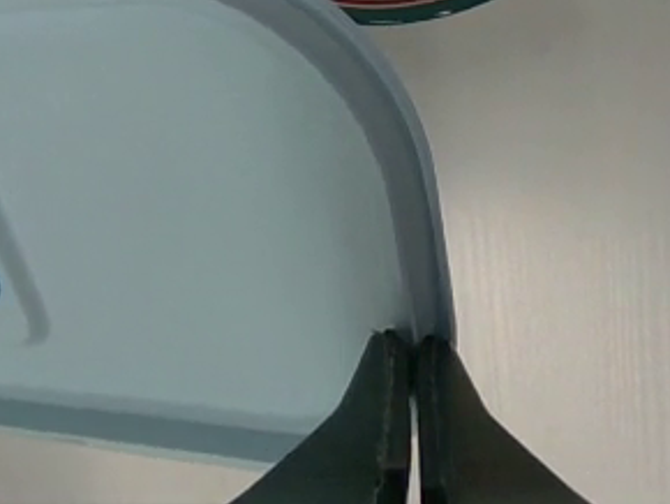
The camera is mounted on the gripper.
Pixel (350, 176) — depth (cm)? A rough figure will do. Somewhere near 14cm.
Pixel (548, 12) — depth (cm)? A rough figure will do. Its depth is about 27cm.
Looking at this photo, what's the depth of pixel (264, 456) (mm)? Depth: 175mm.
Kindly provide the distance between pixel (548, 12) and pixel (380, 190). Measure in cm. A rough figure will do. Around 16cm, point to point.
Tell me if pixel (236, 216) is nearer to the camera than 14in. Yep.
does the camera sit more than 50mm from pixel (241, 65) Yep.
